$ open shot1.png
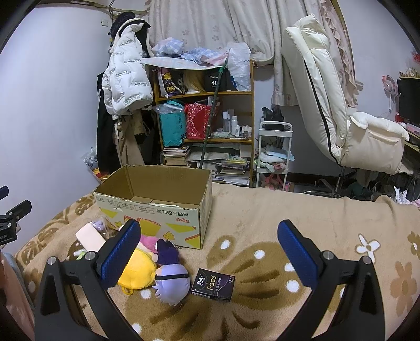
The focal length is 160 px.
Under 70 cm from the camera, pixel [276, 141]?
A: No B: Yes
A: No
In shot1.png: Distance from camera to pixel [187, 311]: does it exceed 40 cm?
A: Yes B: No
B: No
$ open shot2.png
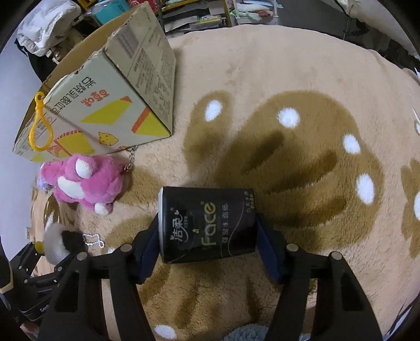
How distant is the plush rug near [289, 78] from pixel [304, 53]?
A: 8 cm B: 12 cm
A: 8 cm
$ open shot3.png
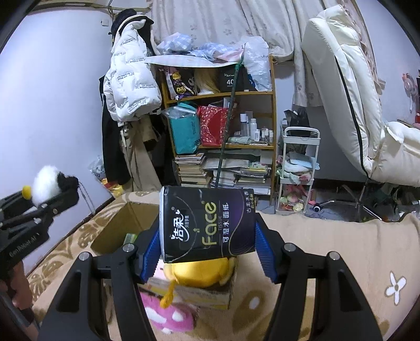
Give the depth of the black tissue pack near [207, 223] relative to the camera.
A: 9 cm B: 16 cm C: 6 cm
A: 9 cm
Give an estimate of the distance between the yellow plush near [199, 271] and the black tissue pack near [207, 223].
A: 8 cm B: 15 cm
B: 15 cm
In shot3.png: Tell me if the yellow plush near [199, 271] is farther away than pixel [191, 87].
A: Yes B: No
B: No
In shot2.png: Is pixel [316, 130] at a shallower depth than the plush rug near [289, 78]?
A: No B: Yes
B: Yes
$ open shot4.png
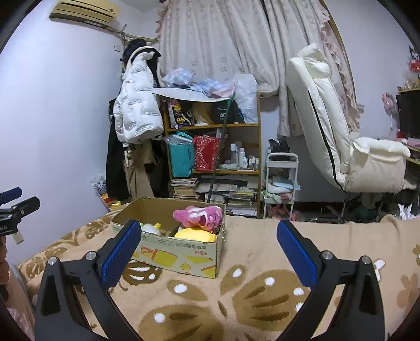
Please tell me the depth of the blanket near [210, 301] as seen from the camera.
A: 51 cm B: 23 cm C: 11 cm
B: 23 cm
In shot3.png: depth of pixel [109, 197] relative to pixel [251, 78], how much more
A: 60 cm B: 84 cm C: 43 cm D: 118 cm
C: 43 cm
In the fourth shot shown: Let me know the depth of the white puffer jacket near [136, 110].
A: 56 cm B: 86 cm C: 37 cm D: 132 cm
B: 86 cm
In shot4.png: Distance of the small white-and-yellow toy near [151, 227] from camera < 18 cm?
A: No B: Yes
A: No
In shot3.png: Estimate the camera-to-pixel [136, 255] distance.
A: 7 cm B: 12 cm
A: 7 cm
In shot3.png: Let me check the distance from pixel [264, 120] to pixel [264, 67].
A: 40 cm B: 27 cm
A: 40 cm
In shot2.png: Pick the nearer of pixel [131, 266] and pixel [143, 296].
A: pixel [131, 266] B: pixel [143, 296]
A: pixel [131, 266]
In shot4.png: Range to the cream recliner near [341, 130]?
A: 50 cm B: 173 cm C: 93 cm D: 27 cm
A: 50 cm
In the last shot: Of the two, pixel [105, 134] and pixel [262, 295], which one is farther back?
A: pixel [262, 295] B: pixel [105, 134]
B: pixel [105, 134]
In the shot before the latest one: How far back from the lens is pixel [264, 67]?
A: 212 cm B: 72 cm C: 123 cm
B: 72 cm
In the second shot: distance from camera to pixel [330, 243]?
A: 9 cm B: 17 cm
A: 9 cm
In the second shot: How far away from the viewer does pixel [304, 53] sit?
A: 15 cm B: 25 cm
A: 15 cm
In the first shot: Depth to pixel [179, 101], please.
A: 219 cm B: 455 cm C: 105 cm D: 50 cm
C: 105 cm
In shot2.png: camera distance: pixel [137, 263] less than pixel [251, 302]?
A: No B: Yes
B: Yes
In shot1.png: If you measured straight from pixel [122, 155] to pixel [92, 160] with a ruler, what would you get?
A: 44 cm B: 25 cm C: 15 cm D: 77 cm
B: 25 cm
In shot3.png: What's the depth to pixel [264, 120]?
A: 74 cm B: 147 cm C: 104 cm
C: 104 cm
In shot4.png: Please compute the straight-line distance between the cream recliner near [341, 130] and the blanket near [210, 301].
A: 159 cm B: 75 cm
B: 75 cm
